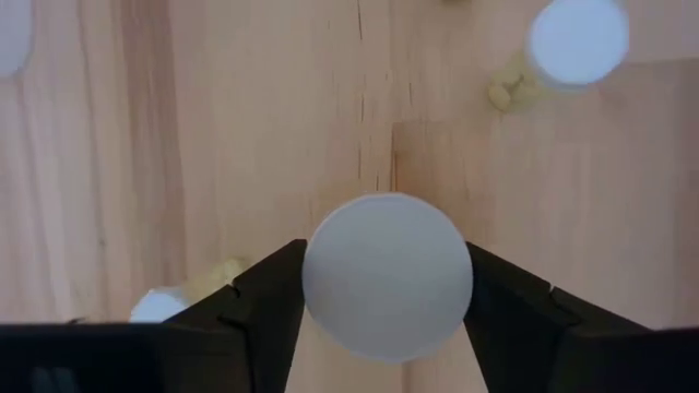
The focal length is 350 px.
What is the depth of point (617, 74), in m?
0.16
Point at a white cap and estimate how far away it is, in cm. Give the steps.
Pixel: (579, 33)
Edges: (528, 44), (628, 44)
Apparent span = 628 - 528 = 100 px
Actual span ≈ 2.8 cm
Depth = focal length · actual span / apparent span = 350 · 2.8 / 100 = 9.8 cm
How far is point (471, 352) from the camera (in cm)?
17.7
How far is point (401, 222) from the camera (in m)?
0.09
